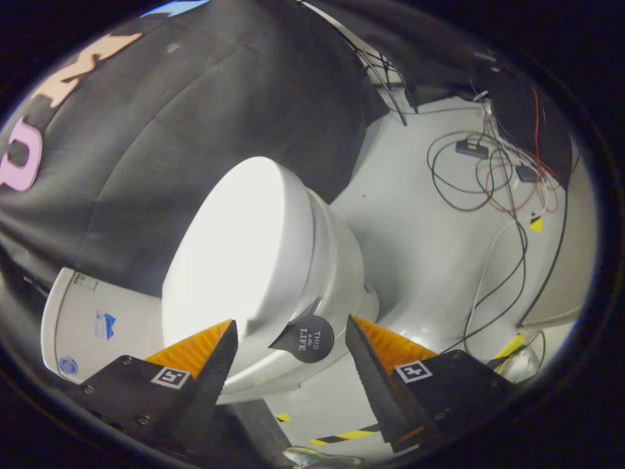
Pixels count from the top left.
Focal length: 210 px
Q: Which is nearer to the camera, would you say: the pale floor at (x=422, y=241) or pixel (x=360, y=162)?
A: The pale floor at (x=422, y=241)
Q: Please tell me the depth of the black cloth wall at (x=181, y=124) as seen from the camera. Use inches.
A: 16.7 inches
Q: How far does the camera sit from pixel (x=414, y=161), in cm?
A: 67.1 centimetres
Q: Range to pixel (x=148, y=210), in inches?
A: 20.2 inches
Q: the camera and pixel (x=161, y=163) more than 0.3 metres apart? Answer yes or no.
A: Yes
